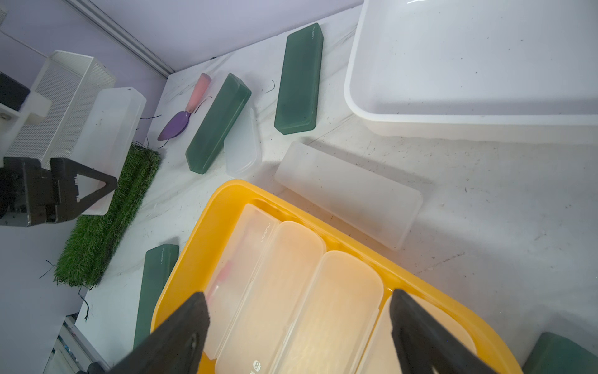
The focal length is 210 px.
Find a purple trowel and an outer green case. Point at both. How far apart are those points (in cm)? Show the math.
Purple trowel: pixel (177, 123), depth ≈ 56.1 cm
Outer green case: pixel (300, 78), depth ≈ 36.7 cm
Difference in the image plane ≈ 32.3 cm
Depth difference = 56.1 - 36.7 = 19.4 cm
Total distance = √(difference in the image plane² + depth difference²) = √(32.3² + 19.4²) = 37.7 cm
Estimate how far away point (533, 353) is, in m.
0.174
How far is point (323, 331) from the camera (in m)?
0.229
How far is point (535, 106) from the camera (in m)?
0.221
